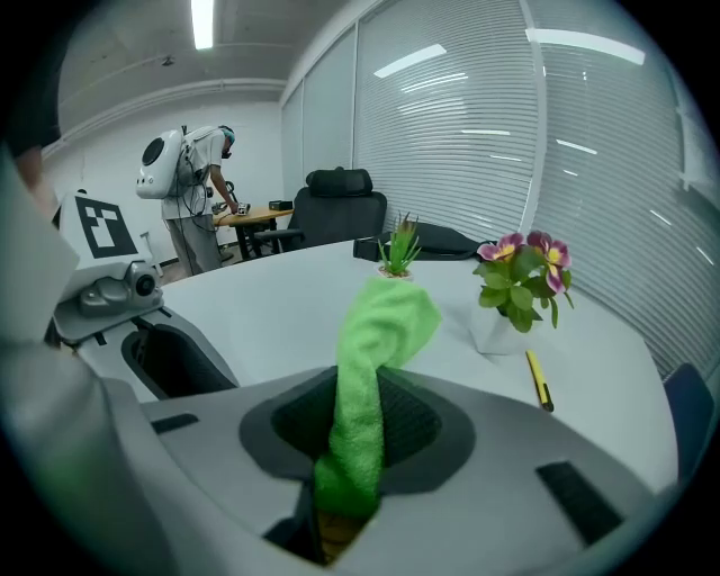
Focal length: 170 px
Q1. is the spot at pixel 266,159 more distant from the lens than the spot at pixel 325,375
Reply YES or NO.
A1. YES

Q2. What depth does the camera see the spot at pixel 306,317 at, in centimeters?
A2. 23.5 centimeters

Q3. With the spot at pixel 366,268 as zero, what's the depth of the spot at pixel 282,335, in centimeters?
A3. -17.9 centimeters

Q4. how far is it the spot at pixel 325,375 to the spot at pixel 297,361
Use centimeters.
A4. 9.4 centimeters

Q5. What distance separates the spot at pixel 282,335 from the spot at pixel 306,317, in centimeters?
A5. 4.3 centimeters

